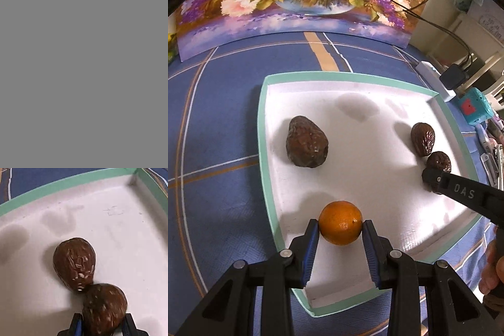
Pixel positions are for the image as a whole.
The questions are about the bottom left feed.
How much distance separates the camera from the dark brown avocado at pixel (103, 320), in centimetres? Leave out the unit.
9.8
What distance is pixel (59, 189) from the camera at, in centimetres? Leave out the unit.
16.8
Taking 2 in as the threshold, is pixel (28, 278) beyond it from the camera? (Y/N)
Y
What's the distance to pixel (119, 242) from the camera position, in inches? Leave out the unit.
6.0
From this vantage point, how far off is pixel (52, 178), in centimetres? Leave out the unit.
20.4
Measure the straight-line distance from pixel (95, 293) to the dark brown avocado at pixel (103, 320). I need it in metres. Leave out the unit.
0.020
